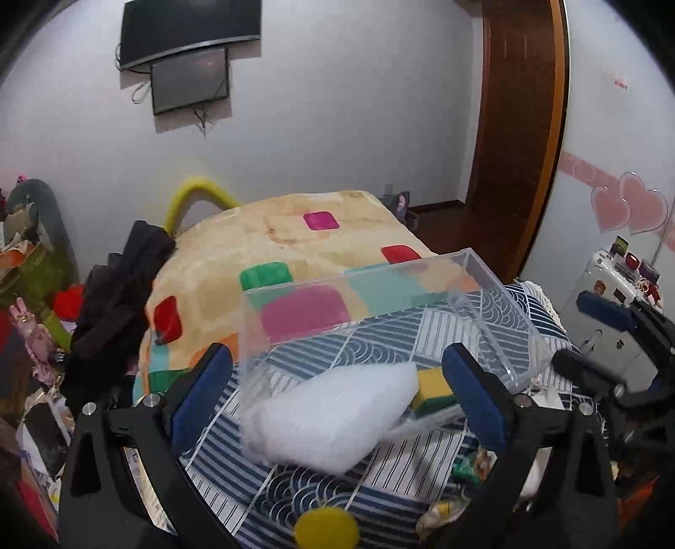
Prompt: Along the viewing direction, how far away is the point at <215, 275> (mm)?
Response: 479 millimetres from the camera.

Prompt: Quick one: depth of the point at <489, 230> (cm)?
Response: Approximately 194.8 centimetres.

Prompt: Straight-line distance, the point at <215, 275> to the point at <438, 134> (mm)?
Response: Best guess: 1935 millimetres.

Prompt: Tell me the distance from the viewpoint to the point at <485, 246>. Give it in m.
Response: It's roughly 1.751 metres from the lens.

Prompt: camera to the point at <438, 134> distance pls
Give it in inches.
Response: Around 67.4 inches.

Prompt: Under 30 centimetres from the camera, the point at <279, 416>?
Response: yes

